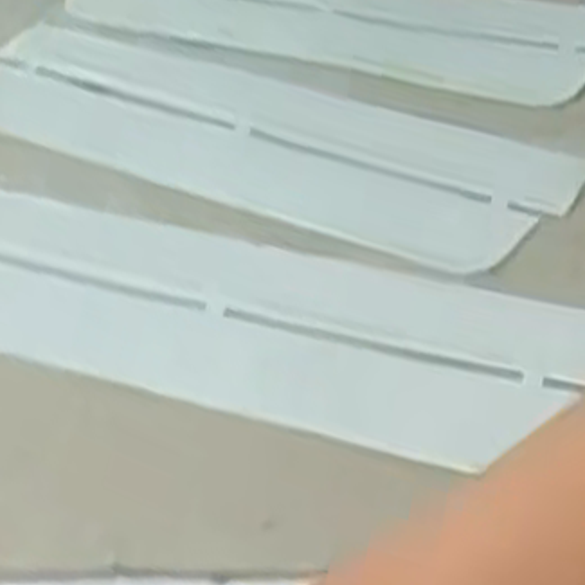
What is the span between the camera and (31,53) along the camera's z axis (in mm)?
525

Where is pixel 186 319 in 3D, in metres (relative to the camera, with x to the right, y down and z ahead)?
(-0.032, 0.008, 0.411)

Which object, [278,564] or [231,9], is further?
[231,9]

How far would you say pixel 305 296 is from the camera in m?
0.413

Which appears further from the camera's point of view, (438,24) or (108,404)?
(438,24)

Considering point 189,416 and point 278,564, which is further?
point 189,416

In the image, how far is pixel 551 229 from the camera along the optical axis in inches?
17.09

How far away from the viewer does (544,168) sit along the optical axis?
45.0 centimetres

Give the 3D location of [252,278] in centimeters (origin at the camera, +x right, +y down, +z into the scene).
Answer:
(-1.2, -0.4, 41.8)

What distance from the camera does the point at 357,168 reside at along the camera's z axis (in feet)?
1.513

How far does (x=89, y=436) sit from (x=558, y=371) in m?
0.131

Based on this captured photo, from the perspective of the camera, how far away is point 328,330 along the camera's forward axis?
0.402m

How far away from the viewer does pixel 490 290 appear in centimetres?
40.8

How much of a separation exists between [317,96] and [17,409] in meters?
0.173

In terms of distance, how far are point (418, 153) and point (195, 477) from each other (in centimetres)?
15.3

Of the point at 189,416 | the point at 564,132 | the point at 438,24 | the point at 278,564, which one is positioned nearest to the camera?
the point at 278,564

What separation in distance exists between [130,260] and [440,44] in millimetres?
159

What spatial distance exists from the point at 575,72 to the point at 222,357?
7.23 inches

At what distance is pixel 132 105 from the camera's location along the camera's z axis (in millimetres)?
498

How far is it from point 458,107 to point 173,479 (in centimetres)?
18.9

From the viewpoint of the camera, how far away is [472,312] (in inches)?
15.83

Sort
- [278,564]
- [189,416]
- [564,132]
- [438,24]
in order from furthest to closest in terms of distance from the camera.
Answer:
1. [438,24]
2. [564,132]
3. [189,416]
4. [278,564]

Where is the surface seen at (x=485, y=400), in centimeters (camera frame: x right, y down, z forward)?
(5.3, 3.0, 38.3)
